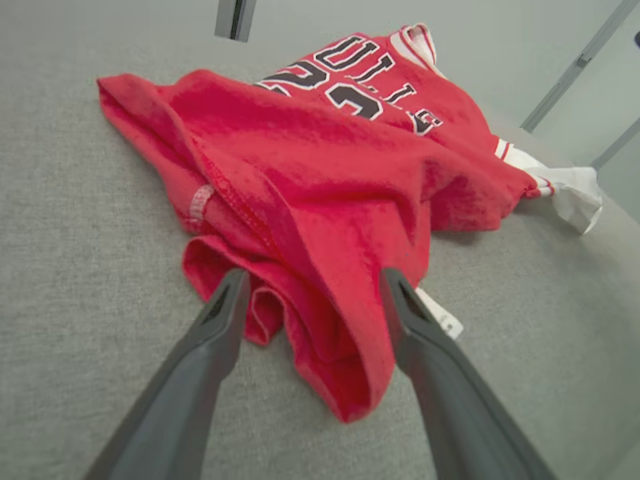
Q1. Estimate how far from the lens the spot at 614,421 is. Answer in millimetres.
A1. 175 millimetres

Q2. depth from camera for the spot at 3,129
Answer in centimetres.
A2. 14.5 centimetres

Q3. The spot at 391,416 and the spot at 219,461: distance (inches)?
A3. 2.7 inches

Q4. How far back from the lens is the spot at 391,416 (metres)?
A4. 0.129 metres

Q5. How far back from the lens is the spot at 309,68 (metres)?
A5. 0.245 metres

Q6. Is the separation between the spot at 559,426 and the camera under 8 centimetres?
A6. nope

